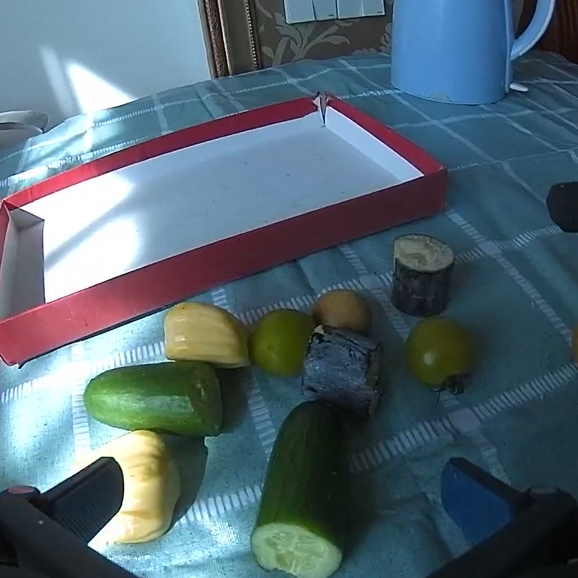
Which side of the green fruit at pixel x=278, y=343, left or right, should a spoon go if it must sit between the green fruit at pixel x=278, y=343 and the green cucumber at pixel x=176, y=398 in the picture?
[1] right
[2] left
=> [2]
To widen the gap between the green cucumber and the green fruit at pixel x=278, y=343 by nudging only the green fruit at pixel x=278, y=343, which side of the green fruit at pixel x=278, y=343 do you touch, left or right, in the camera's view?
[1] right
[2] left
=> [2]
